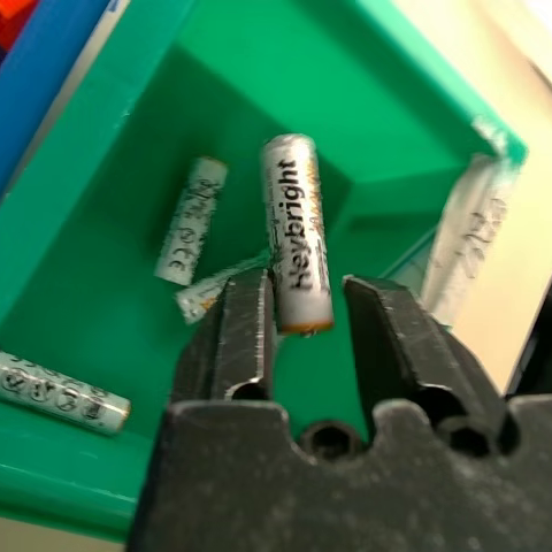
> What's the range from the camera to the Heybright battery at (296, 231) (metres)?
Around 0.110 m.
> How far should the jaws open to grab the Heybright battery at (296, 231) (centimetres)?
That'd be about 1.4 cm.
